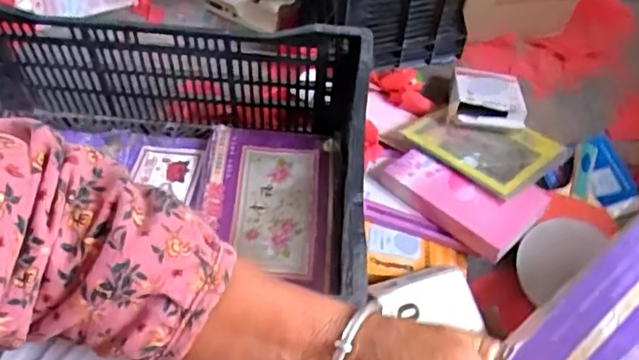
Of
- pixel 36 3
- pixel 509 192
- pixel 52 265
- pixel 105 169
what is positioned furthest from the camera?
pixel 36 3

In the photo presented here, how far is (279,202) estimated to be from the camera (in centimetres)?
85.9

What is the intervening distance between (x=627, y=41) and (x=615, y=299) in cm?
112.4

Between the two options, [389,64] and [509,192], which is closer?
[509,192]

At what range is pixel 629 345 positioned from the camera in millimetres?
259

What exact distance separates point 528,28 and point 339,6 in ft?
1.226

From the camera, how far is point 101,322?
293 millimetres

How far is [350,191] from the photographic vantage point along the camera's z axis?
2.238 ft

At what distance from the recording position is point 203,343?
0.293 metres

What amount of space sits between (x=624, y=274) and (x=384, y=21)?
80.6cm

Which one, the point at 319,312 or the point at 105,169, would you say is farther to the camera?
the point at 105,169

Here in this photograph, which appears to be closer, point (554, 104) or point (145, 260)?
point (145, 260)

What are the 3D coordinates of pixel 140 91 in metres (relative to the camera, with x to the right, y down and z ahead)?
(-0.274, -0.136, 0.908)

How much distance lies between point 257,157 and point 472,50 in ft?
1.668

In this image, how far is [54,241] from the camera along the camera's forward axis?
0.280 m

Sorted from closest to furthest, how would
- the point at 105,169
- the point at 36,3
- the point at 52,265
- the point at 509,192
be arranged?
the point at 52,265 → the point at 105,169 → the point at 509,192 → the point at 36,3

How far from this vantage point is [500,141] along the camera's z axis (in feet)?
3.151

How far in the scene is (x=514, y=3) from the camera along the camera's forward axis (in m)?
1.089

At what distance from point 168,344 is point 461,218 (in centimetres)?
63.3

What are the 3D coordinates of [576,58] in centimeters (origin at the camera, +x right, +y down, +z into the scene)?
(52.5, -24.9, 121.0)

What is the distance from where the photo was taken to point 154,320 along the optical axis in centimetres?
28.7

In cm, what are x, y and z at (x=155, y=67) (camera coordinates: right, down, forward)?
(-24.0, -16.4, 86.5)

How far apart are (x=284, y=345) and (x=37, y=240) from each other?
0.411 feet
